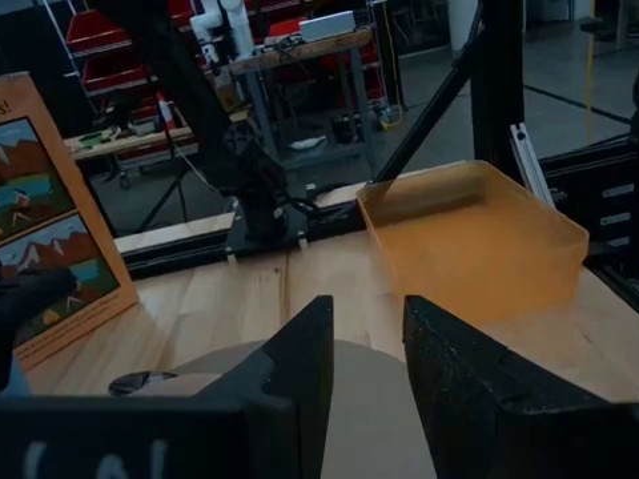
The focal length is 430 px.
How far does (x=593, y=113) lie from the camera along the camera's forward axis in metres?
3.020

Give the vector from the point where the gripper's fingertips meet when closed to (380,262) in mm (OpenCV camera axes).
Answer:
(64, 10, 445)

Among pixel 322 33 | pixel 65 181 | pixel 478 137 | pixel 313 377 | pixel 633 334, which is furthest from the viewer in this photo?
pixel 322 33

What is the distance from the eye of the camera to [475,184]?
60.8cm

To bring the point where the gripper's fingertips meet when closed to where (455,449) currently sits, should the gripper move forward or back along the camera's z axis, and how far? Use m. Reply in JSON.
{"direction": "back", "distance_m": 0.037}

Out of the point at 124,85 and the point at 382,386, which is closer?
the point at 382,386

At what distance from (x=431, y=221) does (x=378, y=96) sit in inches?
130.81

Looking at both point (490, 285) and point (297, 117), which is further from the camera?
point (297, 117)

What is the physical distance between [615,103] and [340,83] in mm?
2068

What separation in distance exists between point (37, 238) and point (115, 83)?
3.805 metres

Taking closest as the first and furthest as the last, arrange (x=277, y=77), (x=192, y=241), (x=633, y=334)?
(x=633, y=334) < (x=192, y=241) < (x=277, y=77)

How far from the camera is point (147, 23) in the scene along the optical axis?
1.507 ft

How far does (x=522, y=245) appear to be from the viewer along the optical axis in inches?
19.69

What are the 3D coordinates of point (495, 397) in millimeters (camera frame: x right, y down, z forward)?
(25, 22, 58)

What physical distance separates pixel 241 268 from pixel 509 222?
0.370 m

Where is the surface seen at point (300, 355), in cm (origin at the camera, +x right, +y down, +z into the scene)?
(-0.3, 2.0, 7.2)

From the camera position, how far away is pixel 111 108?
3068 millimetres

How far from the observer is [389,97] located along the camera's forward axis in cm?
391.9

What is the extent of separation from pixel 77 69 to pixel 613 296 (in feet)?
15.282

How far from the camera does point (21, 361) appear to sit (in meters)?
0.514

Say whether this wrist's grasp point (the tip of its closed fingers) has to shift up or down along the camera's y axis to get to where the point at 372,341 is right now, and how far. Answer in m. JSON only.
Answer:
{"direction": "down", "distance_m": 0.082}

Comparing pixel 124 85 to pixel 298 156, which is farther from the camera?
pixel 124 85

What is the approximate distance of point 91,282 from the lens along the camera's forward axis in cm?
55.8

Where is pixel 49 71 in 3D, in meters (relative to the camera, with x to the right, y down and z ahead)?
(-2.575, -1.612, 4.210)

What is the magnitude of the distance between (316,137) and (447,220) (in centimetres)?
272.8

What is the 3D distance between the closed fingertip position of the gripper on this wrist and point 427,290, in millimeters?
299

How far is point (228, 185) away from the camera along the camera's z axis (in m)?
0.593
